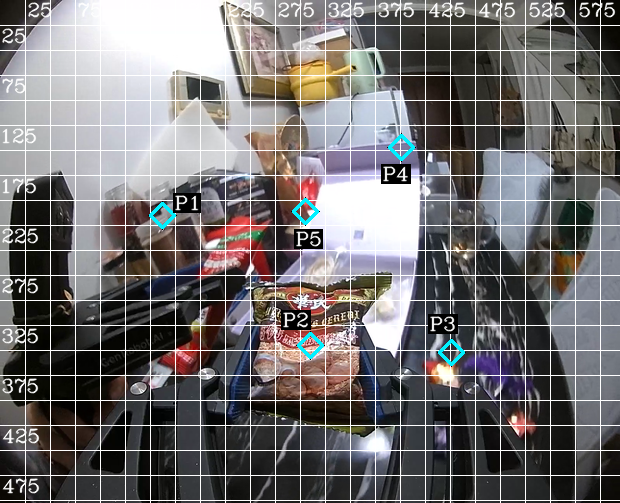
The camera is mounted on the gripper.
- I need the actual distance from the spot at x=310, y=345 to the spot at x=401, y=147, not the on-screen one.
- Roughly 461 millimetres in a straight line.
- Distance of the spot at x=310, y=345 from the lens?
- I'd say 92 millimetres.
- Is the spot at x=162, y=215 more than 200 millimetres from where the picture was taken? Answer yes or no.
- yes
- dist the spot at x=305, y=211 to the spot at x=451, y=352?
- My estimate is 434 millimetres.
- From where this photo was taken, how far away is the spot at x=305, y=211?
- Somewhere near 567 millimetres.
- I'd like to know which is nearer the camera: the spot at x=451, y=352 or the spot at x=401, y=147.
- The nearer one is the spot at x=451, y=352.
